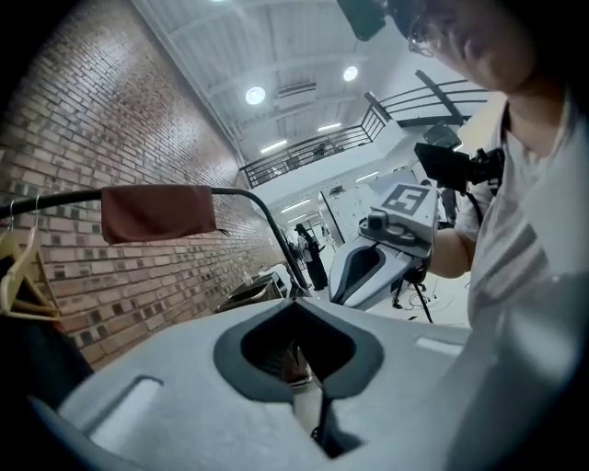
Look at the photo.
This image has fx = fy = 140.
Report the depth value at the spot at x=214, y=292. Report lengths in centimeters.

around 100.3 cm

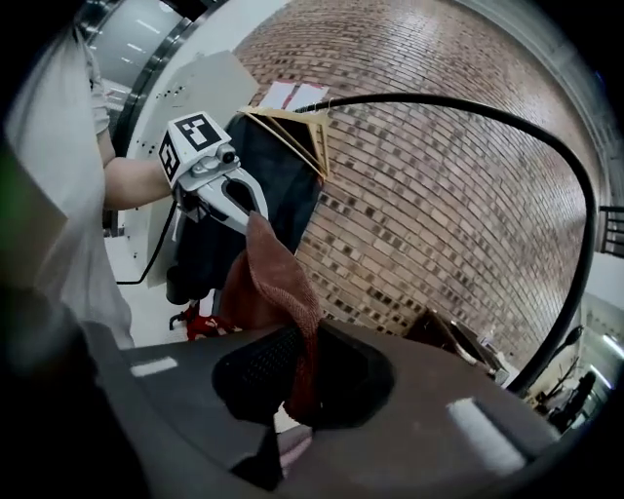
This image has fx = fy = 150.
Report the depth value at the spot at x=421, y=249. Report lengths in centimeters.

around 69.9 cm

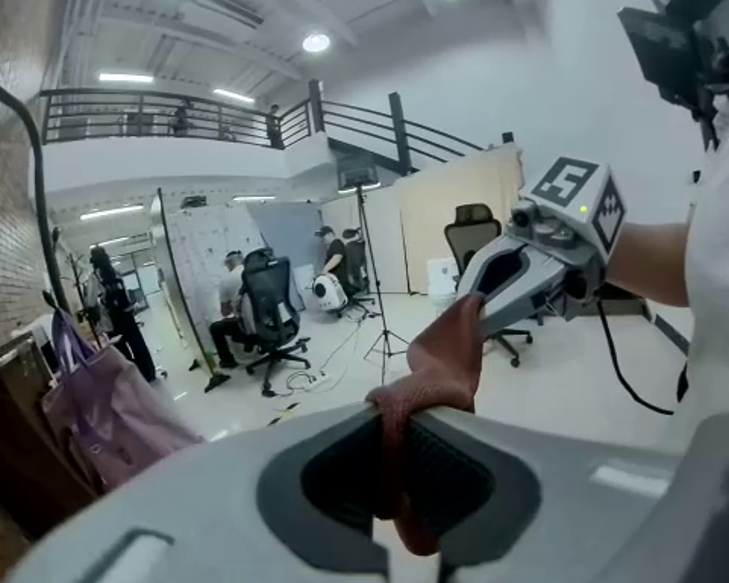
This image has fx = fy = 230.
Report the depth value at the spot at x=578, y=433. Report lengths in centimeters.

around 82.6 cm

